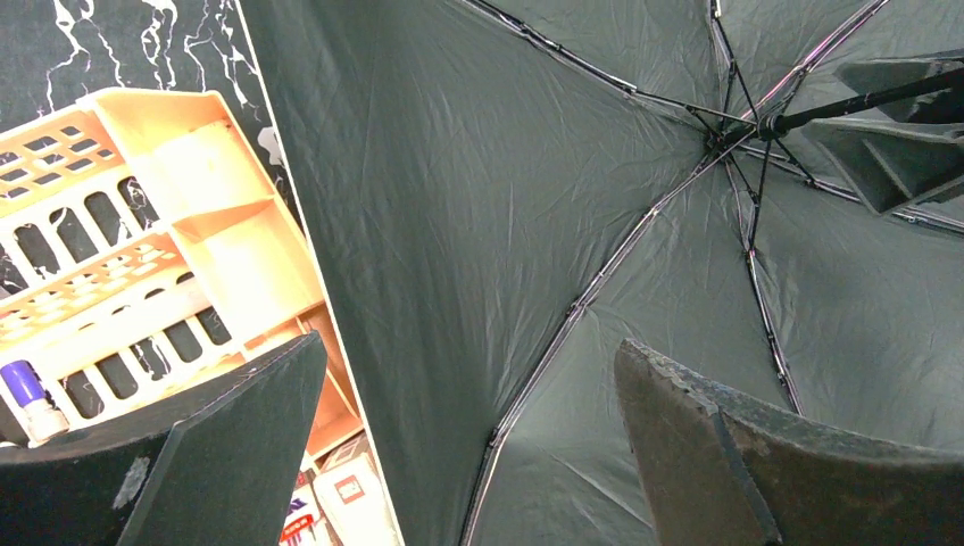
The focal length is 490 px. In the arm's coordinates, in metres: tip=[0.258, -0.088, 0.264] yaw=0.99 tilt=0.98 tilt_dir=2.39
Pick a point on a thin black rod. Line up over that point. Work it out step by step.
Thin black rod: at (935, 82)
Going straight down, the gripper lands at: (391, 326)
Gap right in the image ~ 0.350 m
Gap up in the image ~ 0.169 m
Image right, in the arm's axes = (cos(yaw), sin(yaw)) = (cos(0.99), sin(0.99)) = (0.549, 0.836)
Image up, in the arm's axes = (-sin(yaw), cos(yaw)) = (-0.836, 0.549)
Move = gap right * image right + gap up * image up = 0.350 * (0.549, 0.836) + 0.169 * (-0.836, 0.549) = (0.051, 0.385) m
New position = tip + move = (0.258, -0.088) + (0.051, 0.385) = (0.309, 0.297) m
Length of the move = sqrt(0.051**2 + 0.385**2) = 0.388 m
Lined up already (within 0.02 m)? 0.388 >= 0.02, so no
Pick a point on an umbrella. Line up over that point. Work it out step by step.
Umbrella: at (590, 171)
Going straight down, the gripper lands at: (391, 326)
Gap right in the image ~ 0.174 m
Gap up in the image ~ 0.139 m
Image right, in the arm's axes = (cos(yaw), sin(yaw)) = (cos(0.99), sin(0.99)) = (0.549, 0.836)
Image up, in the arm's axes = (-sin(yaw), cos(yaw)) = (-0.836, 0.549)
Move = gap right * image right + gap up * image up = 0.174 * (0.549, 0.836) + 0.139 * (-0.836, 0.549) = (-0.021, 0.222) m
New position = tip + move = (0.258, -0.088) + (-0.021, 0.222) = (0.237, 0.134) m
Length of the move = sqrt((-0.021)**2 + 0.222**2) = 0.223 m
Lined up already (within 0.02 m)? 0.223 >= 0.02, so no
